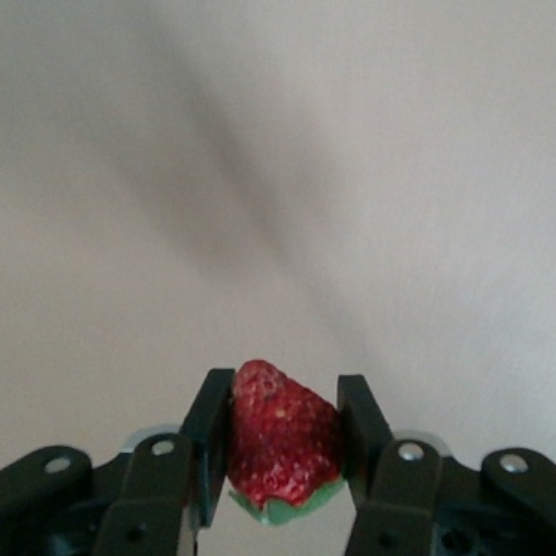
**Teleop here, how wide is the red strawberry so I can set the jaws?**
I'd estimate 0.027 m.

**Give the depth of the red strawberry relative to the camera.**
Roughly 0.136 m.

